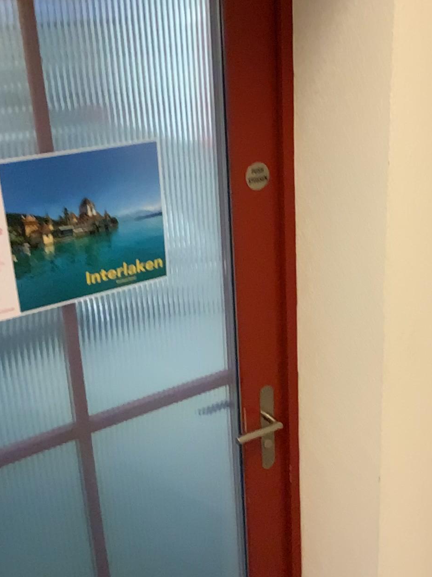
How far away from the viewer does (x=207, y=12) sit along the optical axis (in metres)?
1.41

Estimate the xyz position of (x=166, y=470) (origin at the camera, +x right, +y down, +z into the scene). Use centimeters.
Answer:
(-11, 42, 174)

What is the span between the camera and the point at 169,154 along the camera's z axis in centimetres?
187

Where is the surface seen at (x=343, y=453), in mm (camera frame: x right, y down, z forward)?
(285, 368, 1662)

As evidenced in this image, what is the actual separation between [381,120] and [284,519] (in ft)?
3.66

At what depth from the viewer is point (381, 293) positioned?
4.69ft

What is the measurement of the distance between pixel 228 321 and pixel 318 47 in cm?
62

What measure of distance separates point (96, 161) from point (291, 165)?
0.44 m

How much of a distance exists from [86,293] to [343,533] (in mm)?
831

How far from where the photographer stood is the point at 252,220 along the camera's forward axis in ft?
5.24

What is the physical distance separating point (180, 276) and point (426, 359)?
62 centimetres

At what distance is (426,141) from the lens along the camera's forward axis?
1.34 m

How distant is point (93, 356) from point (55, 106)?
101 cm

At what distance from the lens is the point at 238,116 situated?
1.50 m

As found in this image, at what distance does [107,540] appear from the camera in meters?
1.70

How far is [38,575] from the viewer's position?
1639 mm

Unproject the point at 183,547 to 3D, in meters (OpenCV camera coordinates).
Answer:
(-0.08, 0.63, 1.84)

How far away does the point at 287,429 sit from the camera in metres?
1.85
